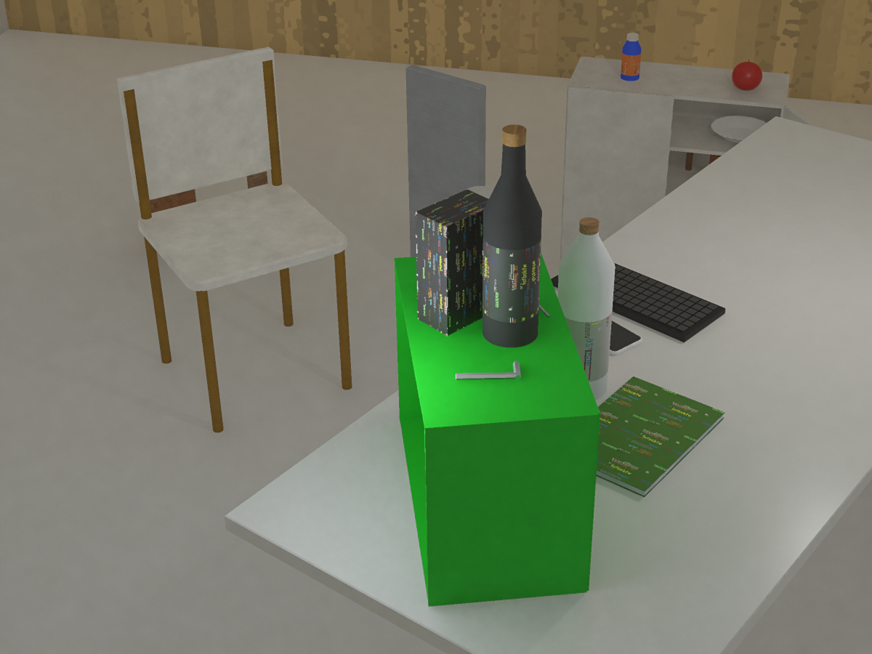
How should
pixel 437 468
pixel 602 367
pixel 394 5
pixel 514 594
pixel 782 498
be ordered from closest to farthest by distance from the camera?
pixel 437 468 < pixel 514 594 < pixel 782 498 < pixel 602 367 < pixel 394 5

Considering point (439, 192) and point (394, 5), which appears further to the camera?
point (394, 5)

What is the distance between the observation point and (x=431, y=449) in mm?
1699

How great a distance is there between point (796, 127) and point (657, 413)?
4.026 feet

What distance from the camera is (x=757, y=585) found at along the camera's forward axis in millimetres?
1868

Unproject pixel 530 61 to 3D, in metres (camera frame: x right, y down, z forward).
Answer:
(0.391, -1.094, 5.619)

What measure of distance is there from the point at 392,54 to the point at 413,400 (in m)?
3.806

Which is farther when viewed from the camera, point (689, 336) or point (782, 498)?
point (689, 336)

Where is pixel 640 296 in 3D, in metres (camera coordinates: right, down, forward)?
(0.373, -0.055, 2.484)

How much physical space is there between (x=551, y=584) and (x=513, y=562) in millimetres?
70

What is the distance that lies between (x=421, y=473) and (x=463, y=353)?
320mm

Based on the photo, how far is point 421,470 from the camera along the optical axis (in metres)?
2.080

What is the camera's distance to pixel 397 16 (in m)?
5.668

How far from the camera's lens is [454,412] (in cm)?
170.9

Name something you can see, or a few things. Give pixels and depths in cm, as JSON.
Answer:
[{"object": "box", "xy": [450, 261], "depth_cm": 180.1}]

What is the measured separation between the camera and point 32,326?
13.236 feet

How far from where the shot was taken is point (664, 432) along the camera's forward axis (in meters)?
2.146

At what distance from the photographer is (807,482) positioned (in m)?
2.054
